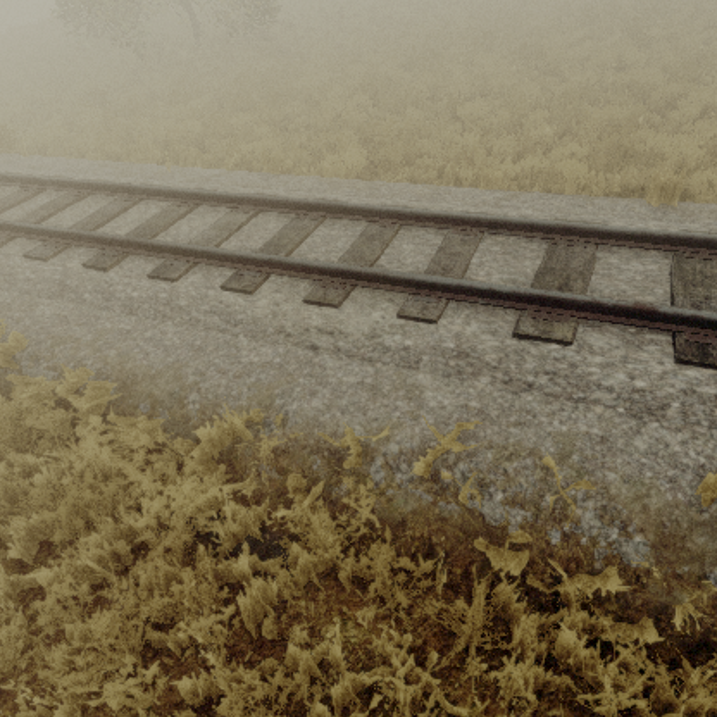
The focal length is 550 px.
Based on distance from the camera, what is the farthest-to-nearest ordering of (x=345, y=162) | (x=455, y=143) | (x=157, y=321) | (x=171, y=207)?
(x=455, y=143) → (x=345, y=162) → (x=171, y=207) → (x=157, y=321)

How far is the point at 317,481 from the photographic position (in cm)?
467

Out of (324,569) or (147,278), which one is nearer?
(324,569)

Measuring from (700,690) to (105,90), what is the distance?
19419 millimetres

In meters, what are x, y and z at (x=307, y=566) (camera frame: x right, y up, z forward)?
(-0.39, -1.60, 4.11)

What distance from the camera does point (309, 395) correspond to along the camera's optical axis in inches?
201

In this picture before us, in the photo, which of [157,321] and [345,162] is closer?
[157,321]

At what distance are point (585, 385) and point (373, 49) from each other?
15.7 m

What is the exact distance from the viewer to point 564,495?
3.87 metres

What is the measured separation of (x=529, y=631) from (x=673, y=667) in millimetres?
985

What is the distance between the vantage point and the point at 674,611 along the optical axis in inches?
143

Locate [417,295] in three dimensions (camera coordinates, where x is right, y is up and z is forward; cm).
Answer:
(63, 64, 589)

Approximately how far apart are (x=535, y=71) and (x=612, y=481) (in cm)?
1286

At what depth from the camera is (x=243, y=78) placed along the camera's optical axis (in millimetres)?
15177

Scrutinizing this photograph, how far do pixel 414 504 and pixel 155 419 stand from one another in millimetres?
2535

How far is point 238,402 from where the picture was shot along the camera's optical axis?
521cm

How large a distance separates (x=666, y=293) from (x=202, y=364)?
4.74 meters

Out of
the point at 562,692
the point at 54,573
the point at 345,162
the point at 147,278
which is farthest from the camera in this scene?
the point at 345,162

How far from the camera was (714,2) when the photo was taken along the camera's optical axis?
18.0 m

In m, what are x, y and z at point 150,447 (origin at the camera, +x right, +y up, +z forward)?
(-1.85, -0.80, 4.84)

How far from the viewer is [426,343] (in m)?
5.38

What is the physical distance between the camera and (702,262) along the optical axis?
5922 millimetres
